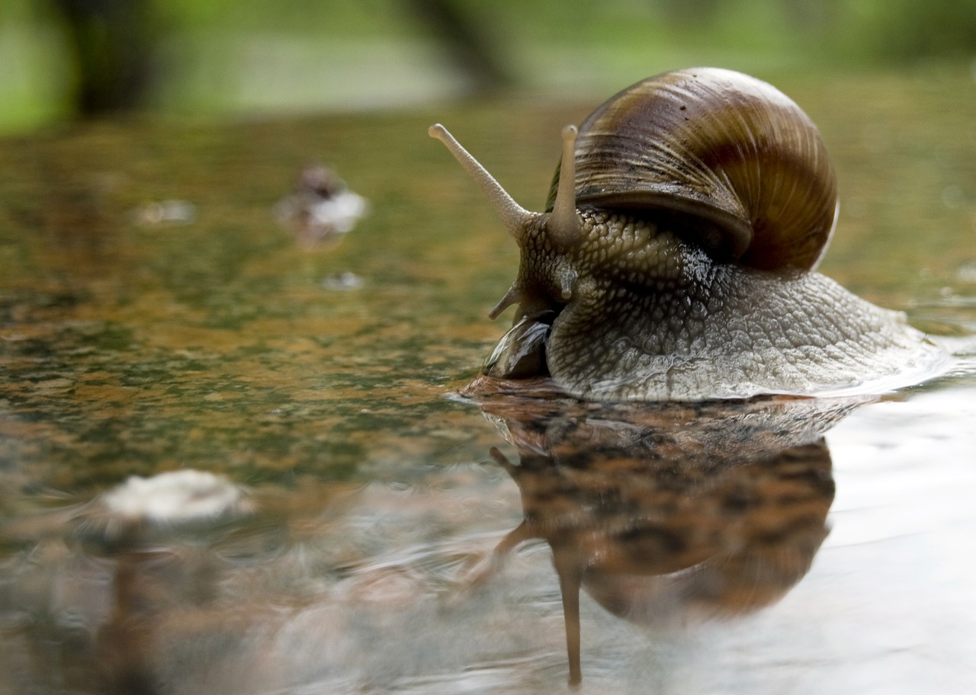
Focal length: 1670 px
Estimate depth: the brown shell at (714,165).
23.4 centimetres
